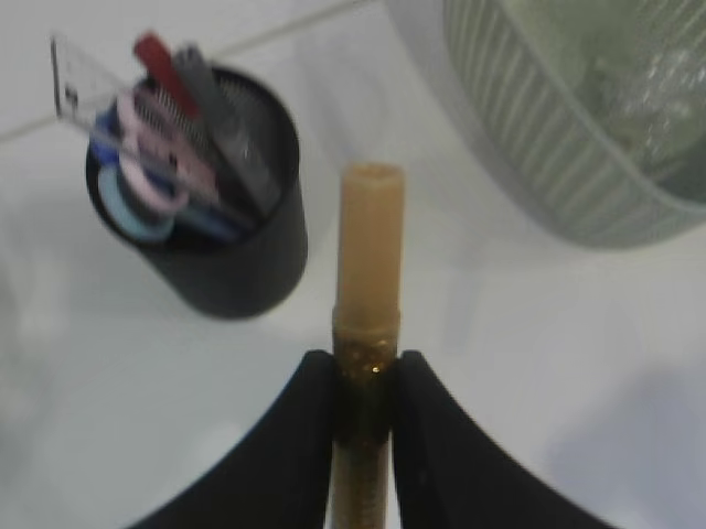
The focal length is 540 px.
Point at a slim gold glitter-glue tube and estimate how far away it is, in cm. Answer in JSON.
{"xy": [366, 313], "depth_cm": 10.4}
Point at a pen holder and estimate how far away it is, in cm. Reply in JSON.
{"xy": [241, 278], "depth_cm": 24.3}
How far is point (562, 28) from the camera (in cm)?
36.1
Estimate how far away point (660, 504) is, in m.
0.268
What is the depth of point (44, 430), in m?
0.274
